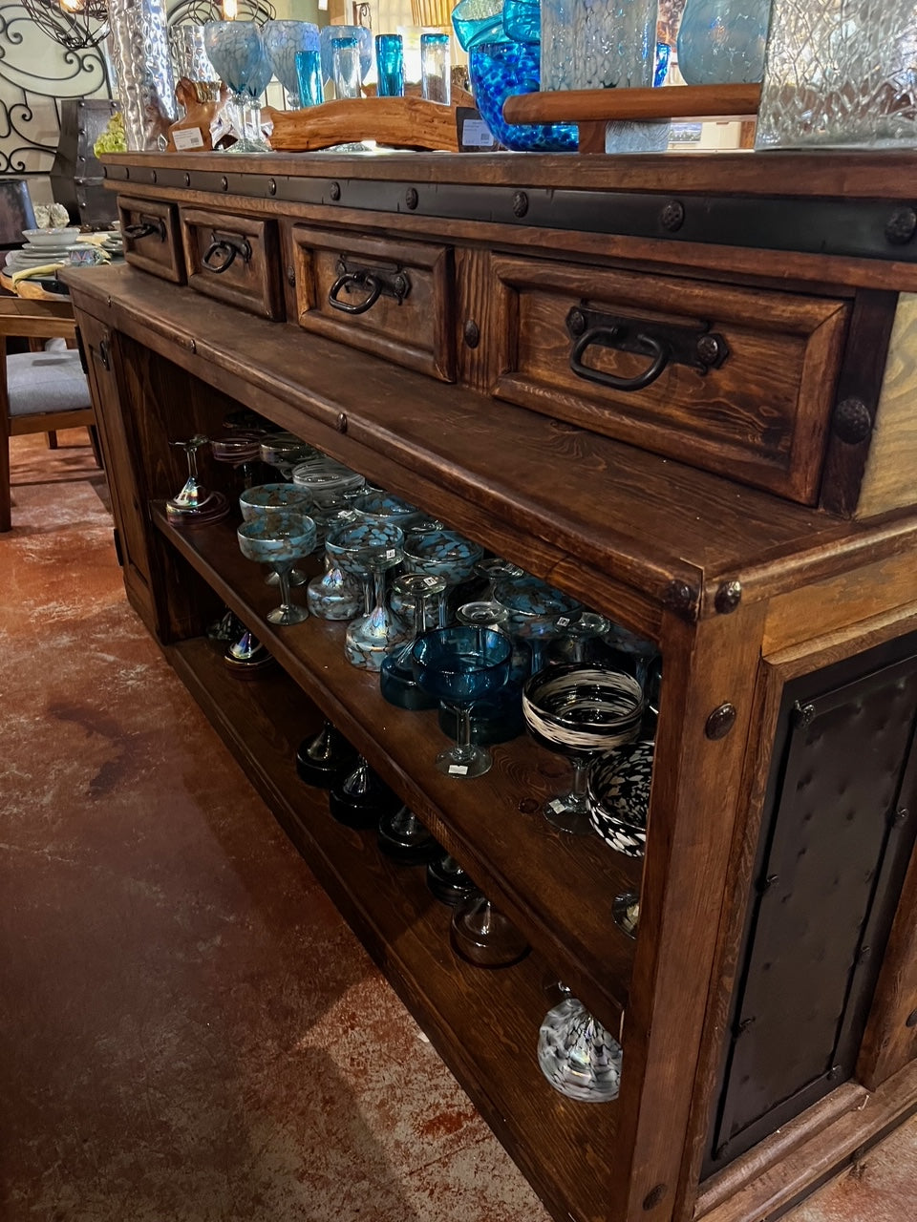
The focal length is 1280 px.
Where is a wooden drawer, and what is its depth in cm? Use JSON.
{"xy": [675, 366], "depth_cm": 149.5}
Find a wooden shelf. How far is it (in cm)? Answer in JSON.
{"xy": [450, 807], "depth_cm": 193.5}
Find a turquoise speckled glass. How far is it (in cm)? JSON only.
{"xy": [287, 52], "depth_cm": 243.7}
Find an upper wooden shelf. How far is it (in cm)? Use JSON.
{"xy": [634, 104], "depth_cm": 147.0}
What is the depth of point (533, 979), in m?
2.24
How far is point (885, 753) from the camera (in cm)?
159.9
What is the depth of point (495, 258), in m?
1.69
